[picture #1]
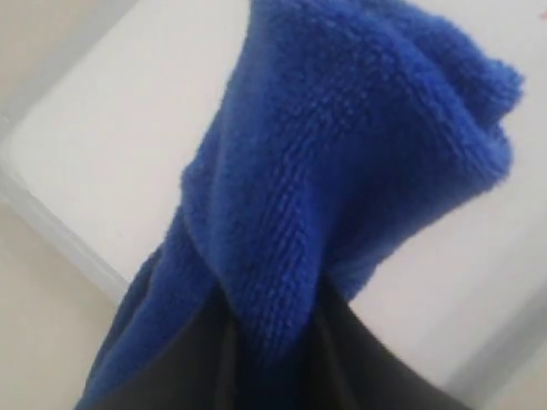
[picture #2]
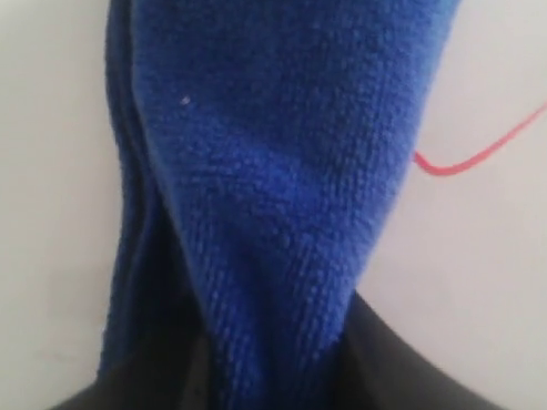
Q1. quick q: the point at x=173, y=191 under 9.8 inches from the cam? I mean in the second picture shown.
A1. yes

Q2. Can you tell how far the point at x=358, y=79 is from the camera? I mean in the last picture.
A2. 3.9 inches

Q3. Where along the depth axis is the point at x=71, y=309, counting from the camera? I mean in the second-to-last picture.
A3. 12.1 inches

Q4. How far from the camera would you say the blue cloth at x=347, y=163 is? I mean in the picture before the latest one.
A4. 3.9 inches

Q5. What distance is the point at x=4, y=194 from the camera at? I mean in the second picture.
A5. 5.3 inches

